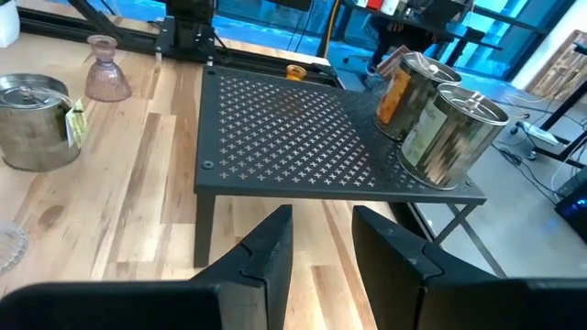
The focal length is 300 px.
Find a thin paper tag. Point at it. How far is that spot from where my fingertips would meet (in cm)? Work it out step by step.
Where the fingertips would meet: at (327, 216), depth ≈ 10.9 cm
Thin paper tag: at (76, 122), depth ≈ 35.5 cm
Forward = object depth - fingertip depth = 35.5 - 10.9 = 24.6 cm
Right of the fingertips ≈ -27.9 cm
Down from the fingertips ≈ -7.1 cm
Distance = √(forward² + right² + down²) = √(24.6² + (-27.9)² + (-7.1)²) = 37.9 cm
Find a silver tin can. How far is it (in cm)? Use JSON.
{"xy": [461, 123], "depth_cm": 28.1}
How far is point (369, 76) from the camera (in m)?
3.217
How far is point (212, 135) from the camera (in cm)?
28.7
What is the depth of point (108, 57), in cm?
47.0
